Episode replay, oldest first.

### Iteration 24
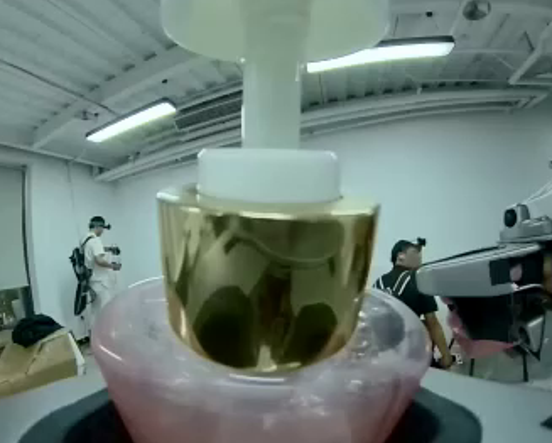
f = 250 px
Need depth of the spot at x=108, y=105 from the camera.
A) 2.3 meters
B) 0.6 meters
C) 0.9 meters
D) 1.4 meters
A)

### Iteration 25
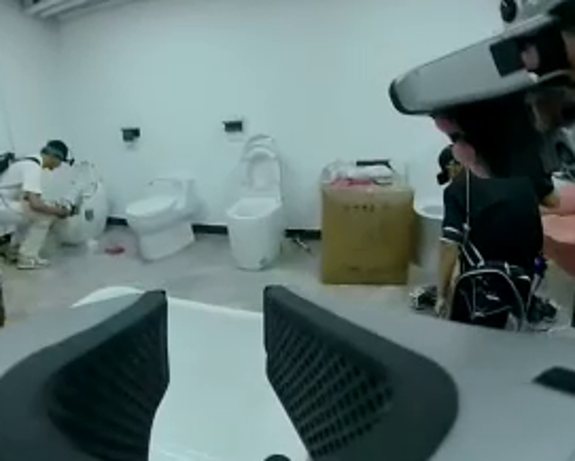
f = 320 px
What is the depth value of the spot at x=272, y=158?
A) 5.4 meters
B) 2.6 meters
B)
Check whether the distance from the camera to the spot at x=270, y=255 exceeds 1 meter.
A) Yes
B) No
A)
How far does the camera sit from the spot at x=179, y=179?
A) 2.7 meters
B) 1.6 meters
A)
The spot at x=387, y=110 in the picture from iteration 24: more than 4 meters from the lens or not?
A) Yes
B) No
B)
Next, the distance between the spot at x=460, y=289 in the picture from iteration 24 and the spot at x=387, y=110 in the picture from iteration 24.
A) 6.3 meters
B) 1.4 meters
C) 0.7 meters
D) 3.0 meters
D)
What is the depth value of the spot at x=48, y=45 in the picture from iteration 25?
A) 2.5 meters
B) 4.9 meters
A)
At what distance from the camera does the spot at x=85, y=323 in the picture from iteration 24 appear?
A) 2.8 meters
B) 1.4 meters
A)
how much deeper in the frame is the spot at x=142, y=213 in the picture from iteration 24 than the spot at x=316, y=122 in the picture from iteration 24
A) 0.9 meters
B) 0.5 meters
A)
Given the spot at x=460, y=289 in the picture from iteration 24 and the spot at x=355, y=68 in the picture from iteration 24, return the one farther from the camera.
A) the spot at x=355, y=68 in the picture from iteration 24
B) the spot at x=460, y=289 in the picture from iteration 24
A)
